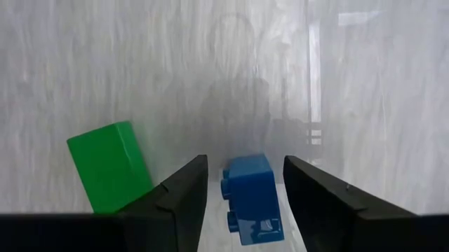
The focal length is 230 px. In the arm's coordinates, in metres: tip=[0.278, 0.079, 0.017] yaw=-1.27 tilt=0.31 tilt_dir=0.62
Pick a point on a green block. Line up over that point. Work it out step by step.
Green block: pixel (105, 150)
Where the gripper would land: (246, 164)
Offset right in the image ≈ -0.073 m
Offset up in the image ≈ 0.005 m
Image right, in the arm's axes = (cos(yaw), sin(yaw)) = (cos(-1.27), sin(-1.27)) = (0.296, -0.955)
Image up, in the arm's axes = (-sin(yaw), cos(yaw)) = (0.955, 0.296)
Move = offset right × image right + offset up × image up = -0.073 × (0.296, -0.955) + 0.005 × (0.955, 0.296) = (-0.017, 0.071) m
New position = tip + move = (0.278, 0.079) + (-0.017, 0.071) = (0.261, 0.150) m
Distance to move = √((-0.017)² + 0.071²) = 0.073 m
Lined up before the move (within 0.02 m)? 0.073 ≥ 0.02, so no
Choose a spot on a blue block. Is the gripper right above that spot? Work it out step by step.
Blue block: pixel (248, 185)
Where the gripper would land: (246, 164)
Offset right in the image ≈ 0.001 m
Offset up in the image ≈ -0.006 m
Image right, in the arm's axes = (cos(yaw), sin(yaw)) = (cos(-1.27), sin(-1.27)) = (0.296, -0.955)
Image up, in the arm's axes = (-sin(yaw), cos(yaw)) = (0.955, 0.296)
Move = offset right × image right + offset up × image up = 0.001 × (0.296, -0.955) + (-0.006) × (0.955, 0.296) = (-0.005, -0.003) m
New position = tip + move = (0.278, 0.079) + (-0.005, -0.003) = (0.273, 0.076) m
Distance to move = √((-0.005)² + (-0.003)²) = 0.006 m
Lined up (within 0.02 m)? 0.006 < 0.02, so yes
